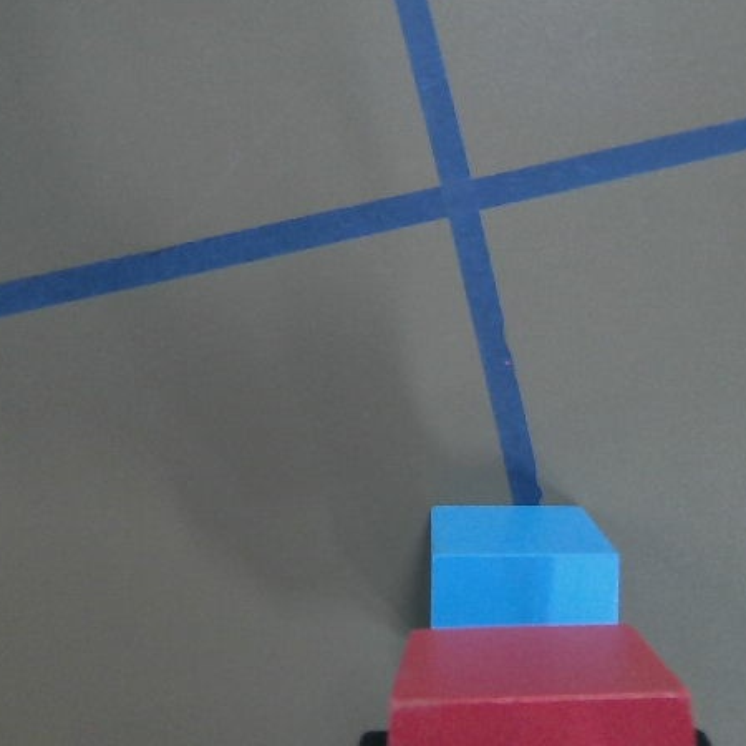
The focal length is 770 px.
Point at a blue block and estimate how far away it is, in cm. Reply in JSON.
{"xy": [509, 564], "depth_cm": 19.7}
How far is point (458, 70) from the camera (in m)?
0.239
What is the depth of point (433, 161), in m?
0.240
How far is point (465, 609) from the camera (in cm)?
19.7
